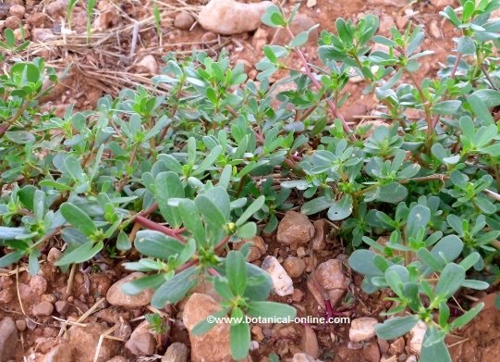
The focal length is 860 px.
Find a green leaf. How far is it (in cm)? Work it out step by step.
Location: (167, 193)
Endpoints: (166, 171), (172, 227)
Size in the image = √((172 - 166)² + (227 - 171)²) = 56 px
Physical size ≈ 2.3 cm
Depth = focal length · physical size / size in the image = 860 · 2.3 / 56 = 35.3 cm
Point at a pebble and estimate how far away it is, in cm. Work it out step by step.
Location: (328, 282)
Endpoints: (323, 307), (334, 259)
Size in the image = √((334 - 323)² + (307 - 259)²) = 49 px
Physical size ≈ 2.4 cm
Depth = focal length · physical size / size in the image = 860 · 2.4 / 49 = 42.1 cm
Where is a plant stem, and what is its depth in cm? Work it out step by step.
Location: (320, 87)
Endpoints: (286, 28), (353, 140)
Size in the image = √((353 - 286)² + (140 - 28)²) = 131 px
Physical size ≈ 6.8 cm
Depth = focal length · physical size / size in the image = 860 · 6.8 / 131 = 44.6 cm
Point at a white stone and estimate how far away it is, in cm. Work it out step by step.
Location: (278, 276)
Endpoints: (266, 256), (288, 293)
Size in the image = √((288 - 266)² + (293 - 256)²) = 43 px
Physical size ≈ 2.1 cm
Depth = focal length · physical size / size in the image = 860 · 2.1 / 43 = 42.0 cm
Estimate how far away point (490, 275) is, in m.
0.41
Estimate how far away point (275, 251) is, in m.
0.43
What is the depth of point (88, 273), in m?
0.42
